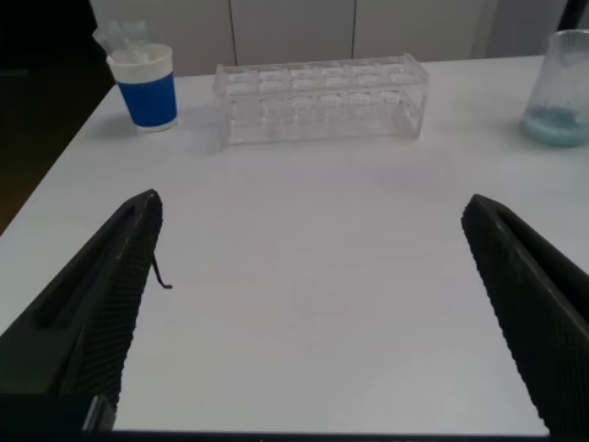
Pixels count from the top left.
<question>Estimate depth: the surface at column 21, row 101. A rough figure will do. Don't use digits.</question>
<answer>Two hundred thirty-seven centimetres</answer>
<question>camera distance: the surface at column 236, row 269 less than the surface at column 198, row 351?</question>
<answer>No</answer>
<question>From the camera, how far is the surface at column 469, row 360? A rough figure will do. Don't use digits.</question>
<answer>Twenty-seven centimetres</answer>
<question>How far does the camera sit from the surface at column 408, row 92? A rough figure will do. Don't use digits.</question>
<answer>Forty-five centimetres</answer>
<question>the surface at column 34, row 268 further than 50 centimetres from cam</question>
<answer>No</answer>
